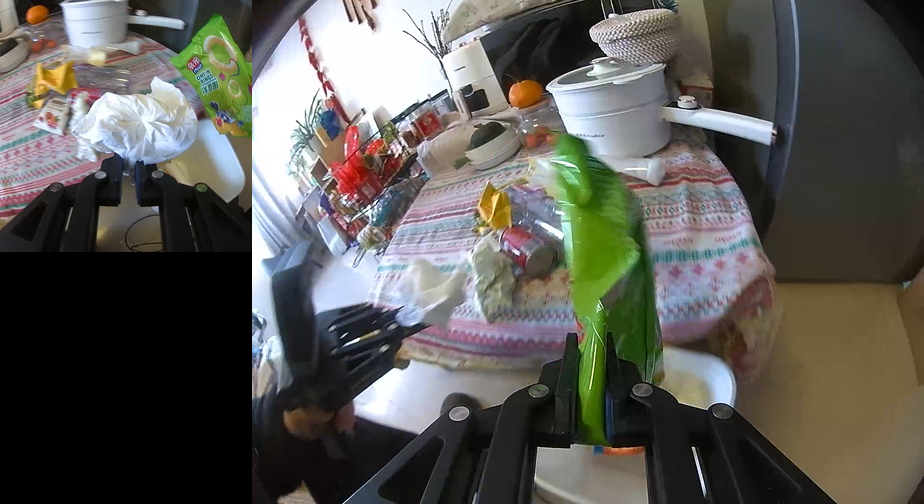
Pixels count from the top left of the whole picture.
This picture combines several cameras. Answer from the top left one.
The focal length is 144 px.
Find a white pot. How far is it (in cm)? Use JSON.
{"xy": [96, 22], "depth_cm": 35.2}
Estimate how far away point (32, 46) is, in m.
0.423
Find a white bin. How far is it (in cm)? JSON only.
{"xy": [211, 163], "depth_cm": 29.1}
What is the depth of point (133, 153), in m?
0.087
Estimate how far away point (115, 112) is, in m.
0.090
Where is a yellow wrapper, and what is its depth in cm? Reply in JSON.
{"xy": [56, 78], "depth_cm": 24.8}
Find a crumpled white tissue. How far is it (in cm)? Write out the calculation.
Location: (141, 125)
Endpoints: (124, 94), (147, 164)
Size in pixels = √((147 − 124)² + (164 − 94)²) = 74 px
Actual size ≈ 4.7 cm
Distance from the camera = focal length × actual size ÷ size in pixels = 144 × 4.7 ÷ 74 = 9.1 cm
